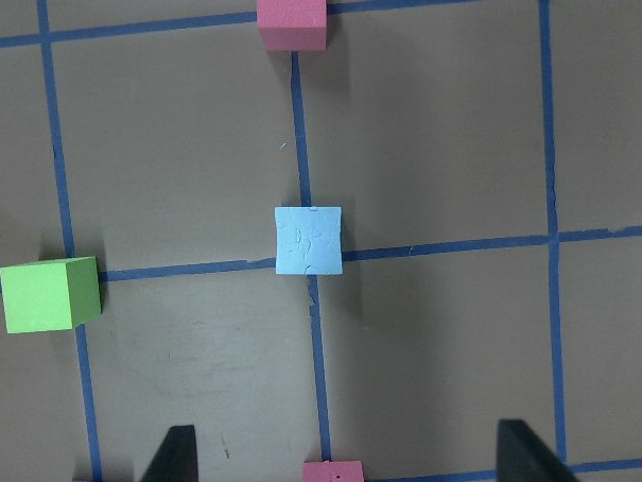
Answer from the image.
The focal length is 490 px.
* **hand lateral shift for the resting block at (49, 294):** left: 24.2cm
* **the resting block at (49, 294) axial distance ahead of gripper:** 27.6cm
